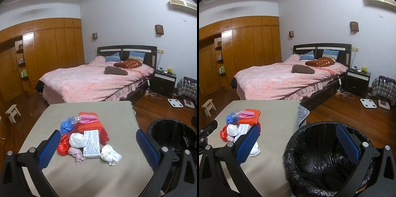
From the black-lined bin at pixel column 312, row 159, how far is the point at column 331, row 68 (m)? 1.50 m.
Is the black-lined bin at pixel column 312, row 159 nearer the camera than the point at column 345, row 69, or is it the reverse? The black-lined bin at pixel column 312, row 159.
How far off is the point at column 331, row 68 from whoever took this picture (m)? 1.51 m.
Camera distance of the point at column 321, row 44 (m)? 2.10 m.
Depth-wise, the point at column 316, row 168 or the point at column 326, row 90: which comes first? The point at column 316, row 168.
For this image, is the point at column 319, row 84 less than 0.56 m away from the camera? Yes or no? No.
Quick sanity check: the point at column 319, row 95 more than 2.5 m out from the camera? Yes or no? No.
